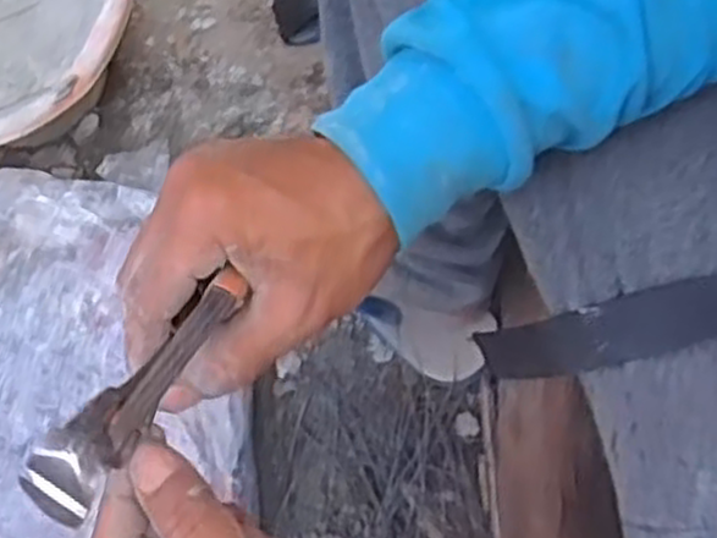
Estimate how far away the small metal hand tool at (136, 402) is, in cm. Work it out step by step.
Edges: (228, 267), (48, 515)
True span across the view ≈ 9.5 cm
Span in pixels = sqrt((228 - 48)^2 + (515 - 267)^2) = 306 px
Focal length ≈ 900 px
Depth = focal length * true span / span in pixels = 900 * 9.5 / 306 = 27.9 cm
